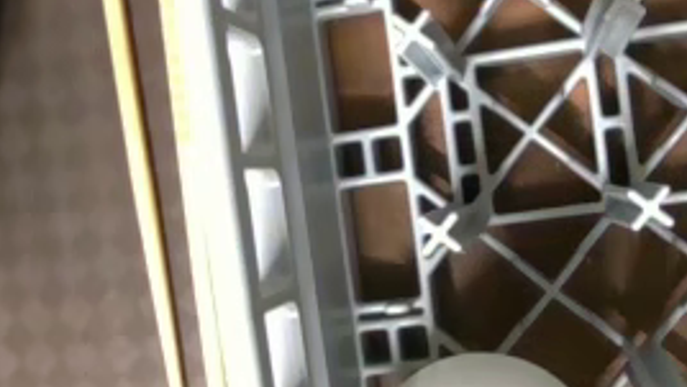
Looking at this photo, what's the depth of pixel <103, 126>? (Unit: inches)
13.0 inches
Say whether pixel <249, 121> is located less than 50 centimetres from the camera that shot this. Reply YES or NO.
YES
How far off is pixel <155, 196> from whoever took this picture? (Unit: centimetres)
32.2 centimetres
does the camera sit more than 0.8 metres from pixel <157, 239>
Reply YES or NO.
NO
